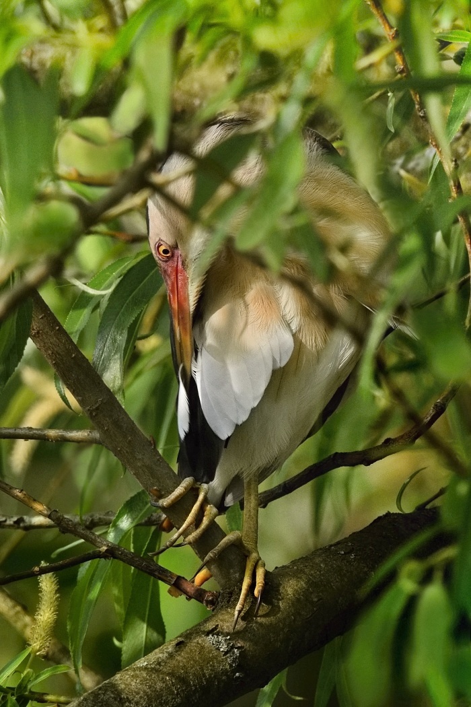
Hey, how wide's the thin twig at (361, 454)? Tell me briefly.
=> 0.7 cm or so.
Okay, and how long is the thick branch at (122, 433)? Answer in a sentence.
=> That's around 12.2 cm.
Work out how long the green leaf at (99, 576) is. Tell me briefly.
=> Around 7.9 cm long.
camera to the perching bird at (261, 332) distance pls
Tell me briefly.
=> Depth: 47.6 cm.
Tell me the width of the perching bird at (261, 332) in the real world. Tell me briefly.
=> Just about 8.2 cm.
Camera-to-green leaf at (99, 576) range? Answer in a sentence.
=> It's about 47.3 cm away.
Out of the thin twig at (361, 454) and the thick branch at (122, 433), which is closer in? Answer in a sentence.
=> It's the thick branch.
